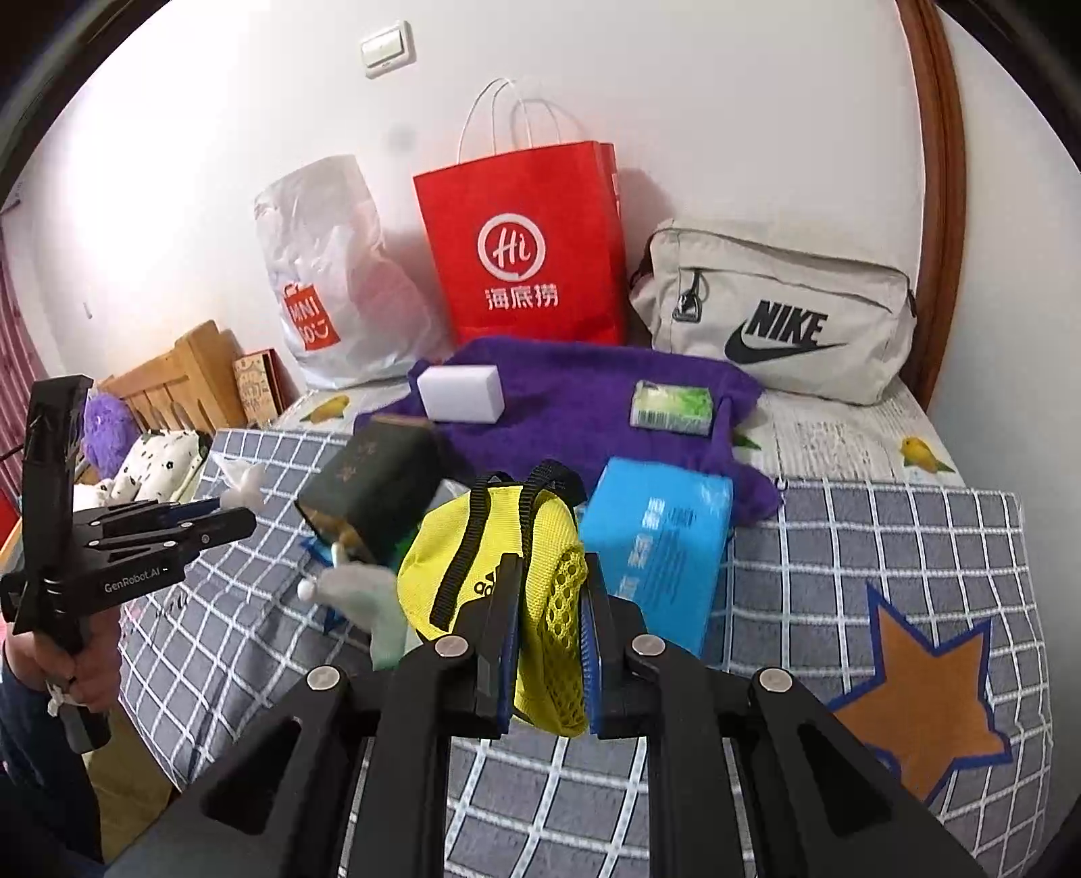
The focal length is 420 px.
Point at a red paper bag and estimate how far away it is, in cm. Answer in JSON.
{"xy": [523, 229], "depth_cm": 42.7}
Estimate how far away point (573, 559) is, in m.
0.11
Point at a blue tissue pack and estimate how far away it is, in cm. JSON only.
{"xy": [655, 523], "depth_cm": 23.3}
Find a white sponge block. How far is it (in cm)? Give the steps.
Pixel: (467, 394)
Endpoints: (460, 365), (460, 421)
Size in the image = 421 - 365 = 56 px
Real size ≈ 5.7 cm
Depth = focal length × real size / size in the image = 420 × 5.7 / 56 = 42.8 cm
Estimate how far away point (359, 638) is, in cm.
25.5
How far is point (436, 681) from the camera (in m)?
0.07
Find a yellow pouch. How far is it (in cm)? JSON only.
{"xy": [448, 568], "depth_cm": 15.4}
